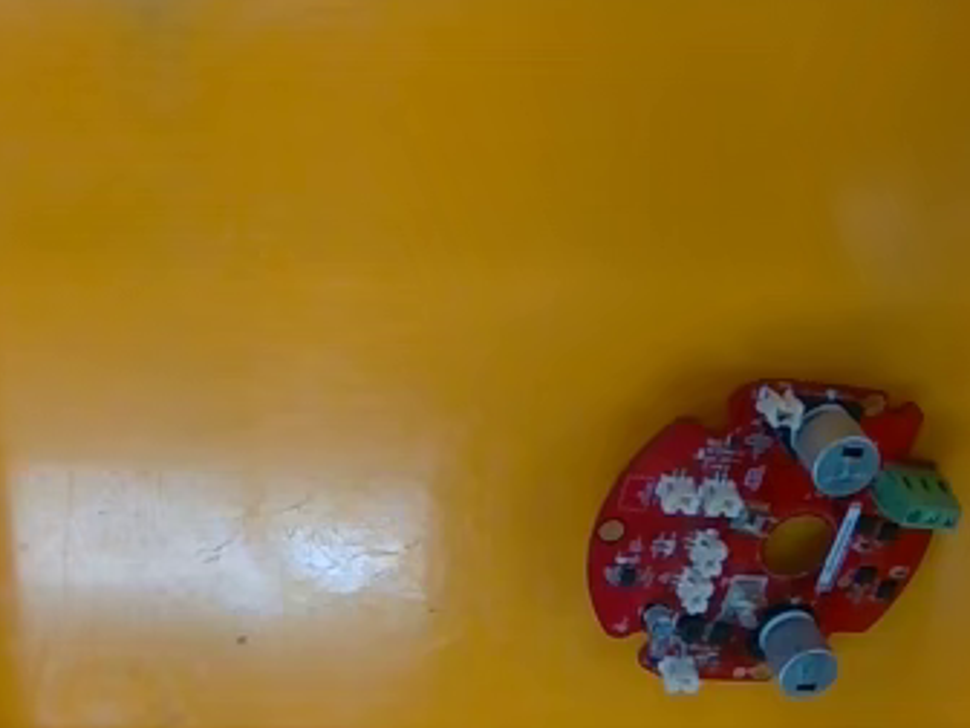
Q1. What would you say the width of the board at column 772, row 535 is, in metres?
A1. 0.091m.

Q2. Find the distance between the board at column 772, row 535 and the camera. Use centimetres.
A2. 27.9cm.

